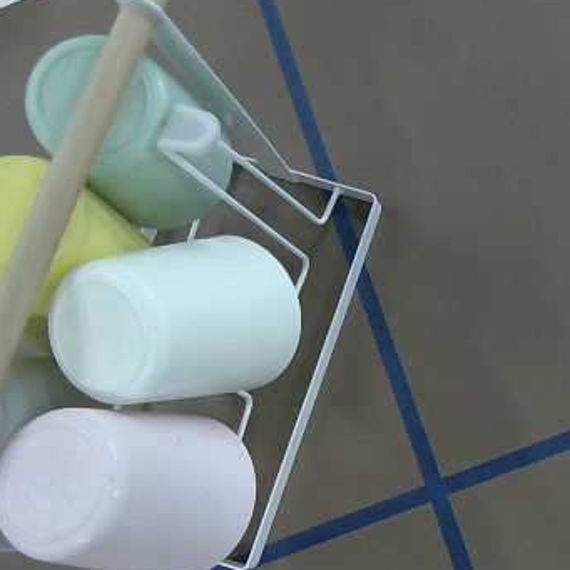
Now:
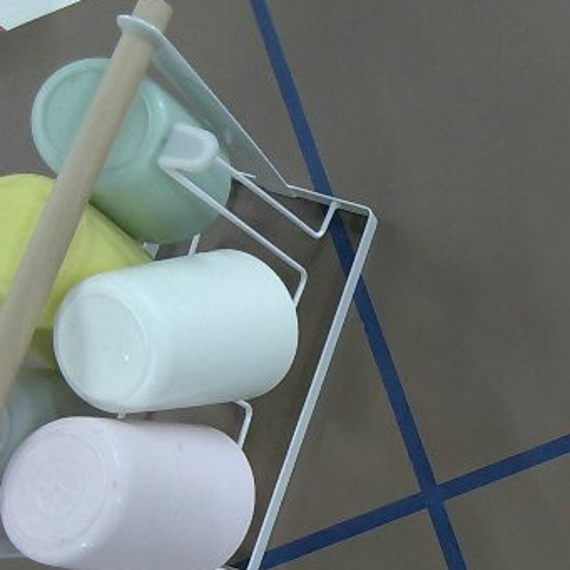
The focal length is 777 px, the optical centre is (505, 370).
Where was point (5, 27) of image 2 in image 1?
[0, 5]
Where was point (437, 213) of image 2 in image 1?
[442, 200]
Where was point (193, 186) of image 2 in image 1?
[192, 169]
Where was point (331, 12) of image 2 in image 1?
out of view
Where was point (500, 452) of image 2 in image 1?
[506, 445]
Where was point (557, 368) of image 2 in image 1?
[565, 360]
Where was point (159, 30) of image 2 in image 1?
[159, 7]
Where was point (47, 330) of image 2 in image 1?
[42, 317]
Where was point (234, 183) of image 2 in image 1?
[236, 166]
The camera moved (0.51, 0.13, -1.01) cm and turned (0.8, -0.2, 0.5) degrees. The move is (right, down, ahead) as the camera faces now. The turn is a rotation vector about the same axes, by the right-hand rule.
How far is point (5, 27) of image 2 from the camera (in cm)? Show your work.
In image 1: (0, 5)
Lens distortion: small
Without the rotation = (0, 5) rotated by (-0.8, 0.2, -0.5) degrees = (4, 23)
Parallax in y = 23 - 27 = -4 px, too small to triangulate
Estimated depth ≈ 54.2 cm
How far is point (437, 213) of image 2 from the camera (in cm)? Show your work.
In image 1: (442, 200)
Lens distortion: small
Without the rotation = (442, 200) rotated by (-0.8, 0.2, -0.5) degrees = (443, 212)
Parallax in x = 443 - 437 = 6 px, too small to triangulate
Estimated depth ≈ 48.2 cm
